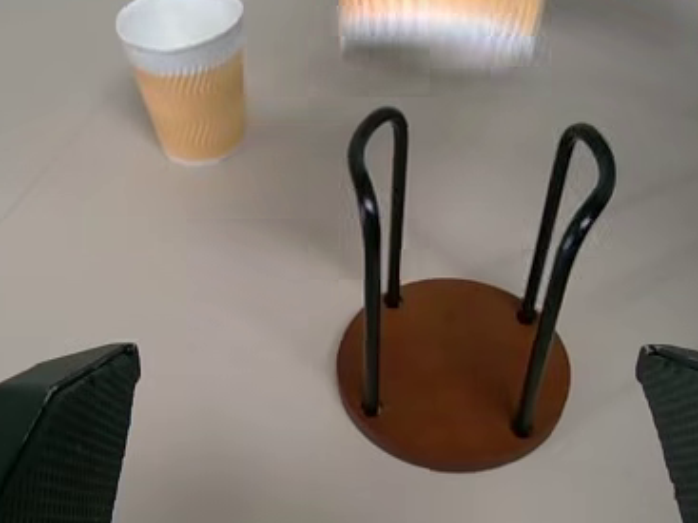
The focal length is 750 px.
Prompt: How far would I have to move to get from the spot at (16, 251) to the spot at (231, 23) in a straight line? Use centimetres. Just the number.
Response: 17.4

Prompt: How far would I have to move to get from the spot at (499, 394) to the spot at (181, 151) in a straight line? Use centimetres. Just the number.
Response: 24.3

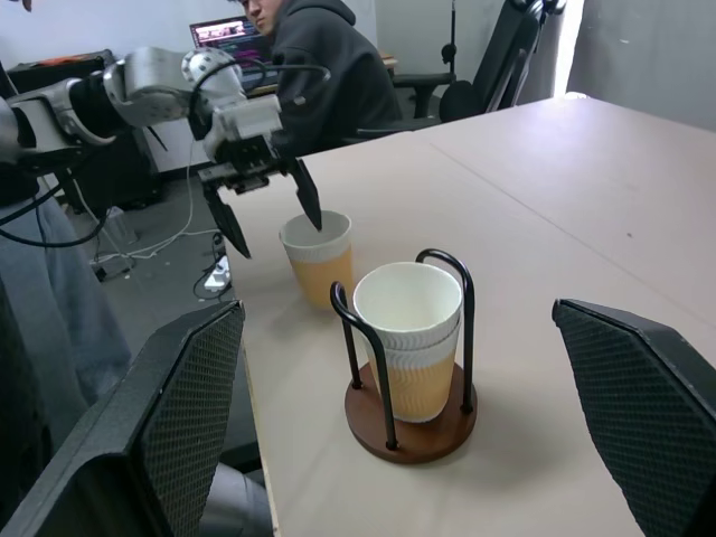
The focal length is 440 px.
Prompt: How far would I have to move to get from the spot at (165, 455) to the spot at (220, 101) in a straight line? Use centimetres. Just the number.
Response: 41.0

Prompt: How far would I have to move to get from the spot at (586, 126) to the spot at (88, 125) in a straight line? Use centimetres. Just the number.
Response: 80.1

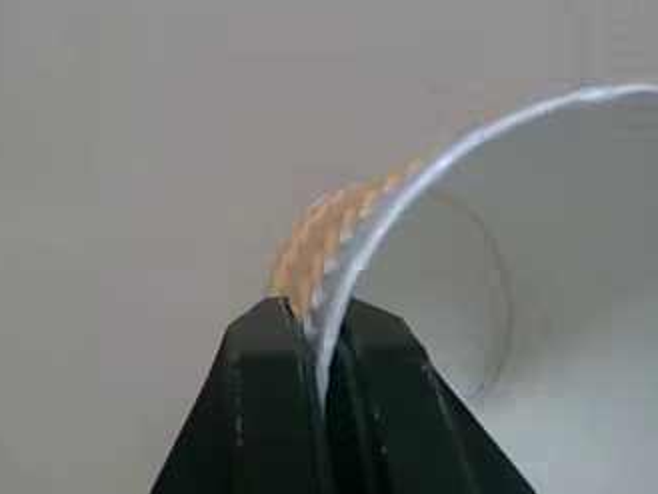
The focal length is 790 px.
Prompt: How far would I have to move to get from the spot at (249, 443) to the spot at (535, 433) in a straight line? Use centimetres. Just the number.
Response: 9.7

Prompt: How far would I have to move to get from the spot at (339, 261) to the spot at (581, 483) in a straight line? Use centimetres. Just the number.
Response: 7.2

